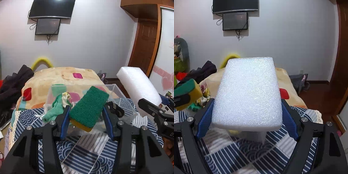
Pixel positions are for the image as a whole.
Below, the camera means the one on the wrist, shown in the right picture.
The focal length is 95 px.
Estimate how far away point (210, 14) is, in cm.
128.1
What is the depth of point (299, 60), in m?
1.532
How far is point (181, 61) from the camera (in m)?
1.454
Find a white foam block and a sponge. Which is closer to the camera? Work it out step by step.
White foam block: pixel (248, 94), depth ≈ 10.7 cm
Sponge: pixel (191, 88), depth ≈ 15.1 cm
Compare the depths: 10.7 < 15.1
Closer: white foam block
